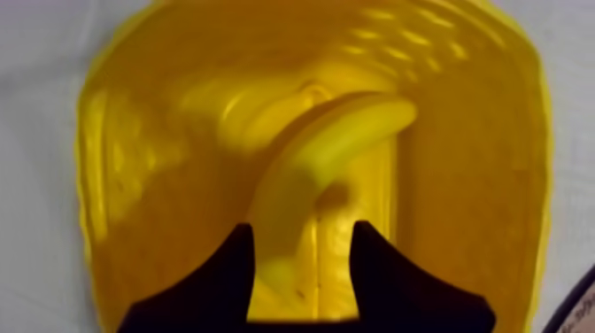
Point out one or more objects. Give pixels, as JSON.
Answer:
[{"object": "banana", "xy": [328, 142]}]

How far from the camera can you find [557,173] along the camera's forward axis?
8.85 inches

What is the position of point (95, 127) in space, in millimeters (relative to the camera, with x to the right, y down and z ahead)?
(-81, -17, 120)

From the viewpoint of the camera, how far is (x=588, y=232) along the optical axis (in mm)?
226

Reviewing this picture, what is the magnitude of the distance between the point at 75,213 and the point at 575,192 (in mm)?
422

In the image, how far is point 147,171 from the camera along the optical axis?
154mm

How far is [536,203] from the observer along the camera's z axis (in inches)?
4.50

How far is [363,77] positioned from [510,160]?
0.102 metres

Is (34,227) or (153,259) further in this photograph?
(34,227)

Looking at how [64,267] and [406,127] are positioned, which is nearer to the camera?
[406,127]

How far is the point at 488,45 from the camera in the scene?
120mm

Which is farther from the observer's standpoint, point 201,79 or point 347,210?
point 347,210

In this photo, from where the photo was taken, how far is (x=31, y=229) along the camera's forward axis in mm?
234

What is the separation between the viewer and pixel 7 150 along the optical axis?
0.231 metres

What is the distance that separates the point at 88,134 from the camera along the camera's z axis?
0.118 metres

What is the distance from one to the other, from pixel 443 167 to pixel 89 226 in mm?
179

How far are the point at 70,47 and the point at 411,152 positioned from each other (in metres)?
0.275

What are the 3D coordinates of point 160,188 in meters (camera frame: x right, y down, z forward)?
(-0.069, 0.010, 0.165)
